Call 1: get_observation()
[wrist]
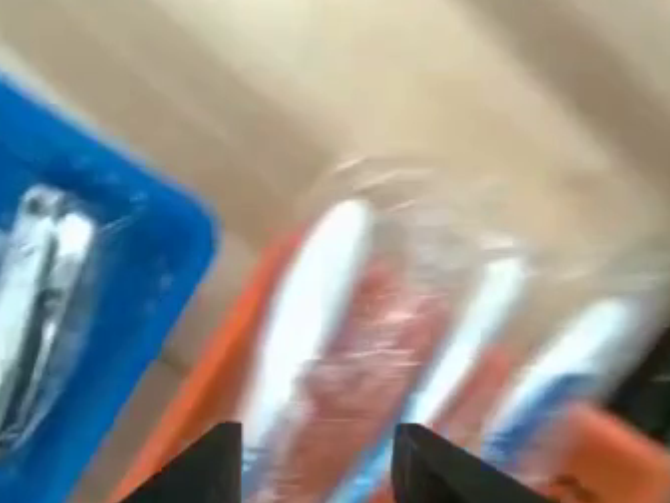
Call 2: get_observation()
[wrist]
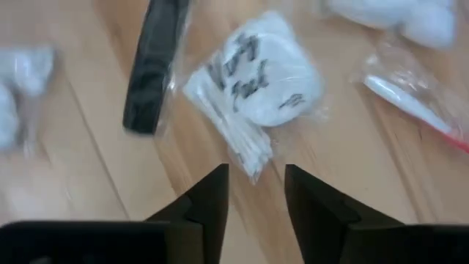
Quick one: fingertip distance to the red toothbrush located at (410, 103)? About 4.9 inches straight-line.
